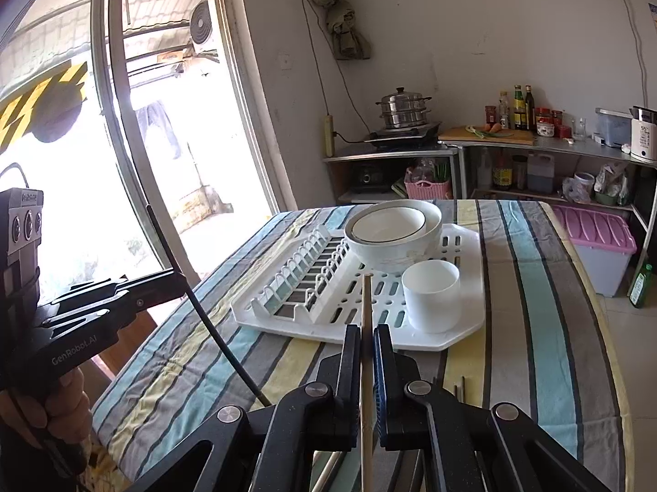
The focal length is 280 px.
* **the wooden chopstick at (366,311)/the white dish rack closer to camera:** the wooden chopstick
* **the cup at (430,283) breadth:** 6.2 centimetres
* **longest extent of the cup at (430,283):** 9.0 centimetres
